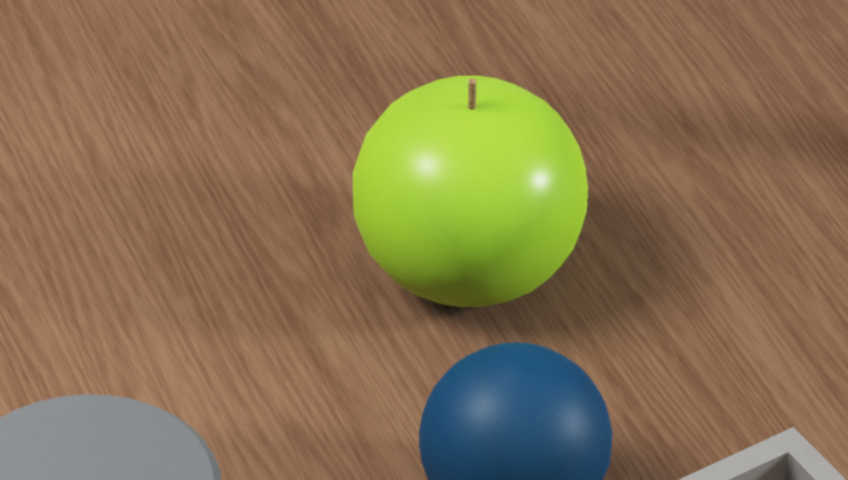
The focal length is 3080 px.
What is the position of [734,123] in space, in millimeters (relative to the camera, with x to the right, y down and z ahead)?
(103, -39, 1019)

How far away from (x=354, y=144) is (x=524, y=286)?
0.353 feet

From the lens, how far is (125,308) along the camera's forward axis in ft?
3.115

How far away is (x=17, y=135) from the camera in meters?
1.011

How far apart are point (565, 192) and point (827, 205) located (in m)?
0.111

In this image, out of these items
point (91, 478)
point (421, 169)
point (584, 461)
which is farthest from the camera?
point (421, 169)

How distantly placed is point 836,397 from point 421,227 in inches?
5.31

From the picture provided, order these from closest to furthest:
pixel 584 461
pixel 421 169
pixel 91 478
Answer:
pixel 91 478 < pixel 584 461 < pixel 421 169

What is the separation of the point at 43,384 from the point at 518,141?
160 millimetres

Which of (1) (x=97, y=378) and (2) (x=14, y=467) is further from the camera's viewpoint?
(1) (x=97, y=378)

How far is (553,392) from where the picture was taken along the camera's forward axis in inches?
33.43

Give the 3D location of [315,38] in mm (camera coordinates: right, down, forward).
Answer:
(-37, -69, 1051)

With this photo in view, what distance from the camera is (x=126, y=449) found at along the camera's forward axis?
75.8 cm

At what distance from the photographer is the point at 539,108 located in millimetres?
928

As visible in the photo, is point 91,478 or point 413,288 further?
point 413,288

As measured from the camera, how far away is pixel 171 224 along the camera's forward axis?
97.9 centimetres

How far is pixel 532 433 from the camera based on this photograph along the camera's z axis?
2.767 feet

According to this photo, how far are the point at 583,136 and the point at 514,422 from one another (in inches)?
7.53

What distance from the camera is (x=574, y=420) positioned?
84.9 cm

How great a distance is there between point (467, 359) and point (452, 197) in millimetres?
63

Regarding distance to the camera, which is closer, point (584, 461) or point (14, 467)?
point (14, 467)

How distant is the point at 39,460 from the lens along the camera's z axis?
755mm

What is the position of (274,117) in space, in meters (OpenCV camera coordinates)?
(-0.049, -0.041, 1.019)
